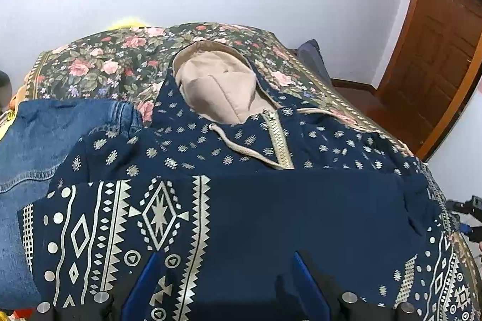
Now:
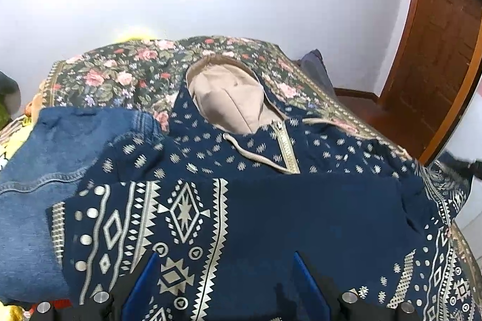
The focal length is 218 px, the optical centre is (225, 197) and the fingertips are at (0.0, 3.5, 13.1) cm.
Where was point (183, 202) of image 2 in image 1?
[158, 204]
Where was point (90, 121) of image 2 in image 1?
[68, 113]
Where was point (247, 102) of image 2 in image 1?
[237, 90]
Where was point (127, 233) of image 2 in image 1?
[95, 240]
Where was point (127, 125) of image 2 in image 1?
[103, 117]
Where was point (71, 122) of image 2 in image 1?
[50, 114]
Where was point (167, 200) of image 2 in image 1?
[139, 202]
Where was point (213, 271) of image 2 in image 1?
[194, 279]
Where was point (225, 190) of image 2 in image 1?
[207, 188]
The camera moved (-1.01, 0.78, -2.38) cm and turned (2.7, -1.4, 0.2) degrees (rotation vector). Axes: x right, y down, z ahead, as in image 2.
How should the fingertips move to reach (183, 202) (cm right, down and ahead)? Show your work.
In image 1: (158, 204)
Lens distortion: too large to triangulate
Estimated depth ≈ 17.2 cm
Right of the camera = (x - centre x) · depth / focal length = (183 - 225) · 17.2 / 218 = -3.3 cm
Down from the camera = (y - centre y) · depth / focal length = (202 - 197) · 17.2 / 218 = 0.4 cm
From the fingertips = (right, down, depth) - fingertips = (-3.3, 0.4, 17.2) - (0.0, 3.5, 13.1) = (-3.3, -3.1, 4.1) cm
Would the fingertips close on that exact spot? no
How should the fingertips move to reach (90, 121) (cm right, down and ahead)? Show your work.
In image 1: (68, 113)
Lens distortion: too large to triangulate
Estimated depth ≈ 23.4 cm
Right of the camera ≈ -17.8 cm
Down from the camera ≈ -10.0 cm
From the fingertips = (right, down, depth) - fingertips = (-17.8, -10.0, 23.4) - (0.0, 3.5, 13.1) = (-17.8, -13.5, 10.3) cm
Would the fingertips close on that exact spot? no
